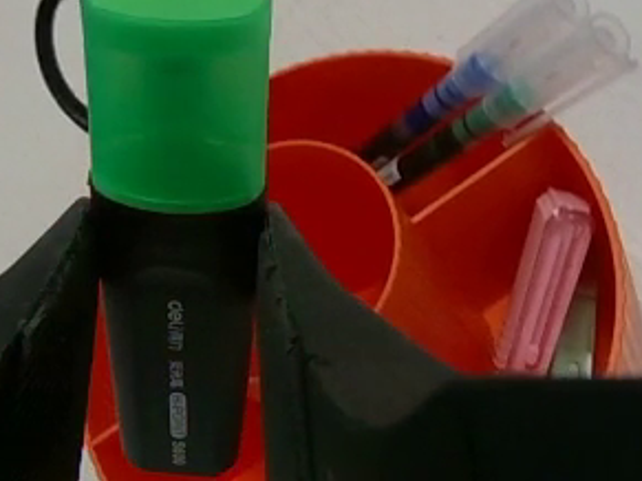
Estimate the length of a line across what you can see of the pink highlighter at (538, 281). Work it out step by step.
True size ≈ 1.3 cm
Edge pixels: (518, 276), (573, 291)
Apparent size = √((573 - 518)² + (291 - 276)²) = 57 px
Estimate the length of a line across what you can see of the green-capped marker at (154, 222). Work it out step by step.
True size ≈ 2.6 cm
Edge pixels: (95, 222), (263, 222)
Apparent size = 263 - 95 = 168 px
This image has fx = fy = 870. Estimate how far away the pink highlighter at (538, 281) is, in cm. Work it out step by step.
Distance = focal length × true size / apparent size = 870 × 1.3 / 57 = 19.8 cm
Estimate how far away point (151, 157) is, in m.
0.123
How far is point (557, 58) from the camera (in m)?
0.199
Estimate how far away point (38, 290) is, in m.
0.104
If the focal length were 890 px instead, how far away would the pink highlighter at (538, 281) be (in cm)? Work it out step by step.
Distance = focal length × true size / apparent size = 890 × 1.3 / 57 = 20.3 cm
